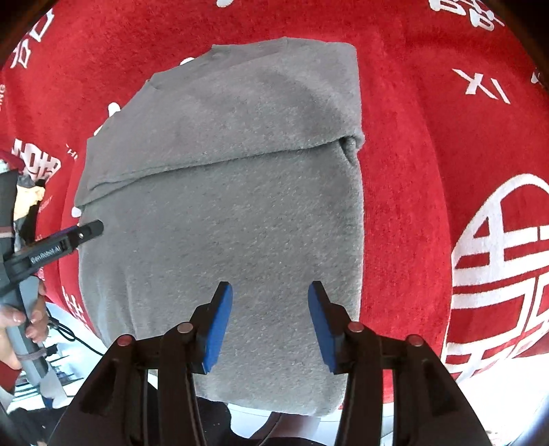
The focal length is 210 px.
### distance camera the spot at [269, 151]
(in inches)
6.6 in

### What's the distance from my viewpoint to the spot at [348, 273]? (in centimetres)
14.4 cm

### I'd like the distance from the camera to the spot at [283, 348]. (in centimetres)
15.7 cm

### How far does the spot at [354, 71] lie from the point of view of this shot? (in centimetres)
16.1 cm

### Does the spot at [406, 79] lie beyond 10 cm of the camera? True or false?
True

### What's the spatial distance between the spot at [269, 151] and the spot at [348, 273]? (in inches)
4.6 in

